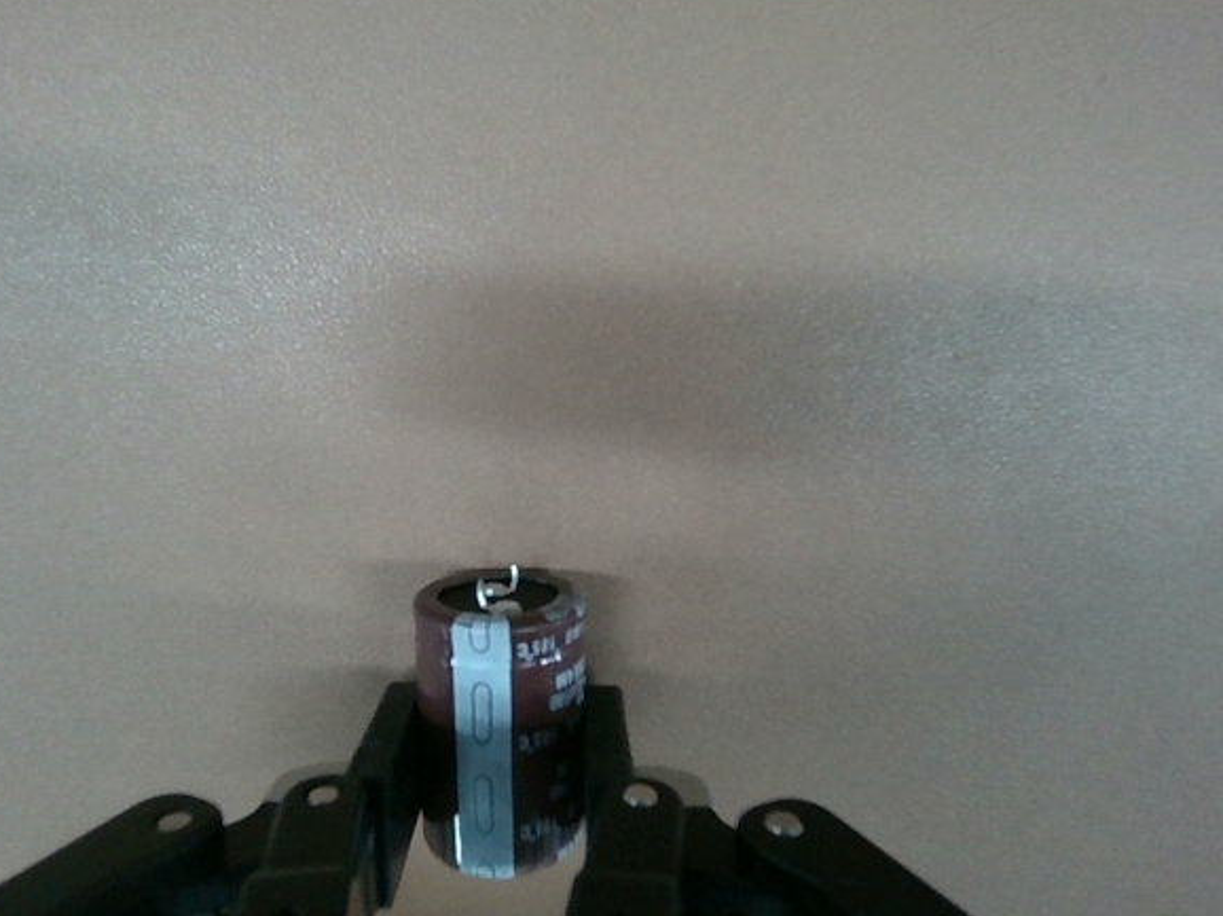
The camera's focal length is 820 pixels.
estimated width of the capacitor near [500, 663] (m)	0.026
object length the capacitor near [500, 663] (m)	0.053
